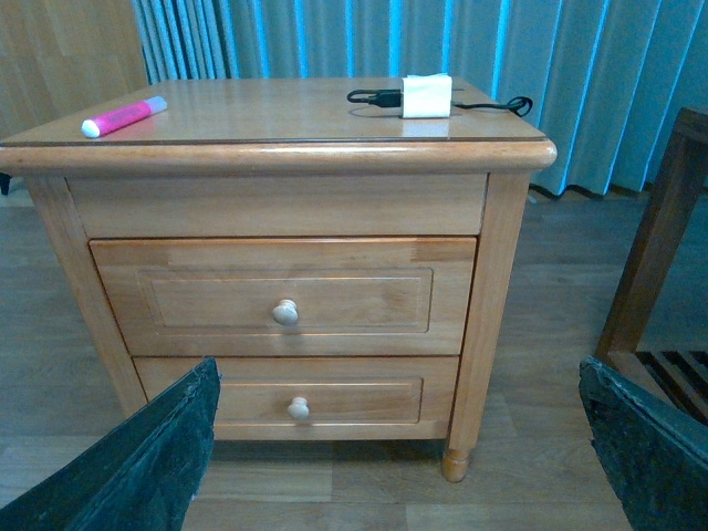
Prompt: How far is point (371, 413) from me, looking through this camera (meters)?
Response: about 0.543 m

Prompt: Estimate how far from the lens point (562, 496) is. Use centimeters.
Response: about 61.3 cm

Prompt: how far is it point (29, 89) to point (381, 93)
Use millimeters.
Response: about 1422 mm

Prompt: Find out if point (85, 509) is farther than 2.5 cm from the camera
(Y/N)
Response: Y

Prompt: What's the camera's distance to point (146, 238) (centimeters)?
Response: about 42.0 cm

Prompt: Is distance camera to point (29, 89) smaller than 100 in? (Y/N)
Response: Y

